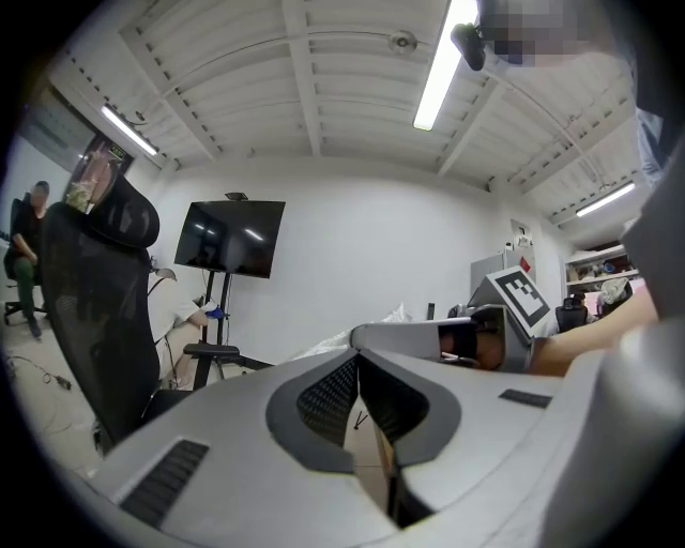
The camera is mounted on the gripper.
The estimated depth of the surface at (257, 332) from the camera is 57 inches.
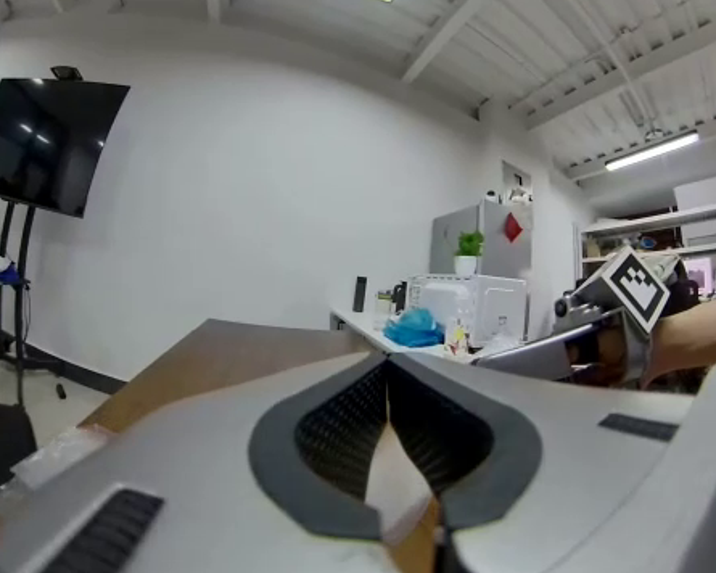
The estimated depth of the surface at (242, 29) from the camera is 42 inches.
